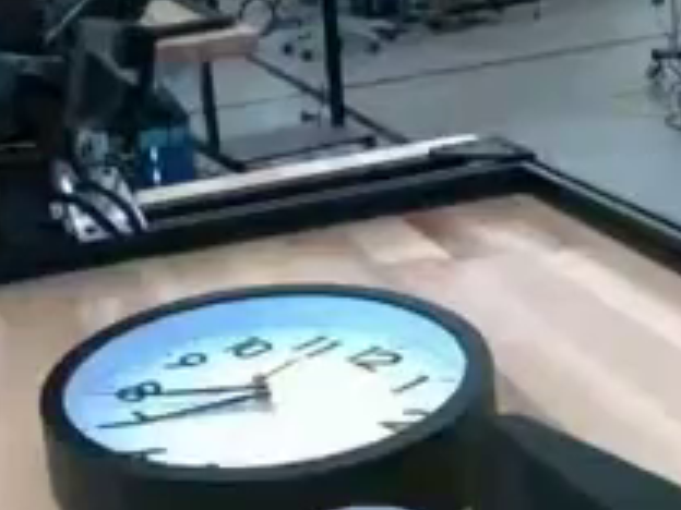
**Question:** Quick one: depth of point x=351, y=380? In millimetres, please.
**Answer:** Depth: 472mm.

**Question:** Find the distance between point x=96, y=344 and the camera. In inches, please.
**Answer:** I'd say 20.4in.

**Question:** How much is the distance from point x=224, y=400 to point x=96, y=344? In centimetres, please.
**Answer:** Roughly 9.0cm.

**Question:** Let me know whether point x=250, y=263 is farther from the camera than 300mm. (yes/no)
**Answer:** Yes.

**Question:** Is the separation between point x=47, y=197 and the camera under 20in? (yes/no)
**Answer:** No.

